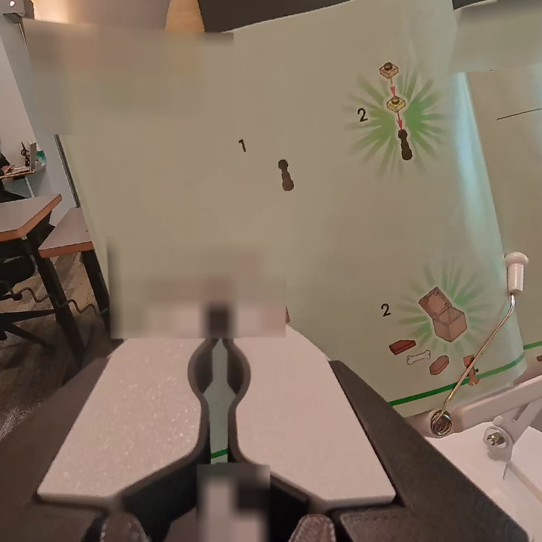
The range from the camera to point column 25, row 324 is 216.4 cm.
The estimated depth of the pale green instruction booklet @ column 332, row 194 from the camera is 16.8 cm.
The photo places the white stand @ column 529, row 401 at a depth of 18.9 cm.
